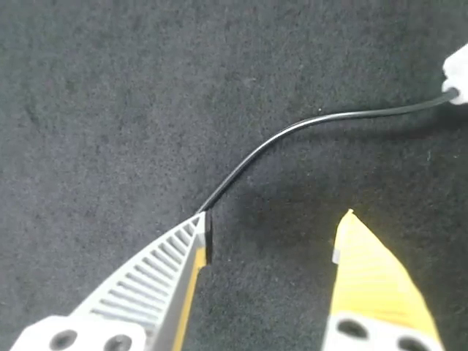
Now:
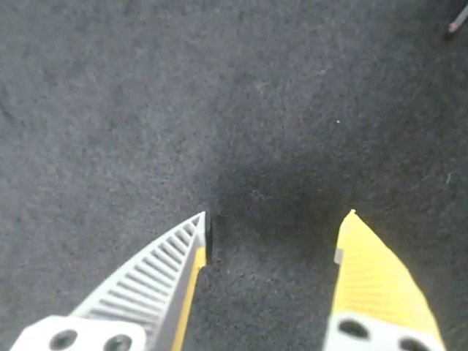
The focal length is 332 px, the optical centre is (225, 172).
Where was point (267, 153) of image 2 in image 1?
[258, 142]
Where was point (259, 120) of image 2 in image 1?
[249, 111]
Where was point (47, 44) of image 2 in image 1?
[69, 58]
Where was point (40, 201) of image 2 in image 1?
[58, 196]
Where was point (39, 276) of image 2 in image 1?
[53, 272]
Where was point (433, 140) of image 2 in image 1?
[409, 121]
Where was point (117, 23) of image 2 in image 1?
[127, 38]
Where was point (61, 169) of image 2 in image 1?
[77, 165]
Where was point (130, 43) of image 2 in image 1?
[137, 53]
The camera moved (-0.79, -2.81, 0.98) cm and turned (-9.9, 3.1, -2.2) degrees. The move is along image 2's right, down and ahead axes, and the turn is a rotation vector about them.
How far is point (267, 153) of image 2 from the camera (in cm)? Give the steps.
In image 1: (258, 142)
Lens distortion: small
Corrected for the turn = (258, 142) rotated by (9.9, -3.1, 2.2) degrees = (243, 84)
Disparity in y = 84 - 153 = -69 px
Pixels from centre = 84 - 172 = -88 px
Depth = (focal length * move down - pixels from centre * move ahead) / disparity = (332 * (-2.81) - (-88) * 0.98) / (-69) = (-932.92 - (-86.24)) / (-69) = -846.68 / (-69) = 12.3 cm
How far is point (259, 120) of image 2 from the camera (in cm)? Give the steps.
In image 1: (249, 111)
Lens distortion: small
Corrected for the turn = (249, 111) rotated by (9.9, -3.1, 2.2) degrees = (235, 50)
Disparity in y = 50 - 120 = -70 px
Pixels from centre = 50 - 172 = -122 px
Depth = (focal length * move down - pixels from centre * move ahead) / disparity = (332 * (-2.81) - (-122) * 0.98) / (-70) = (-932.92 - (-119.56)) / (-70) = -813.36 / (-70) = 11.6 cm
